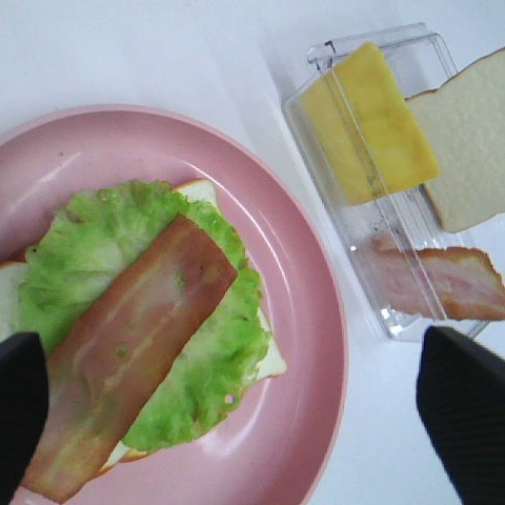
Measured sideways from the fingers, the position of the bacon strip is 3.9cm to the left.
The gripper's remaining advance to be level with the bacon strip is 8.1cm.
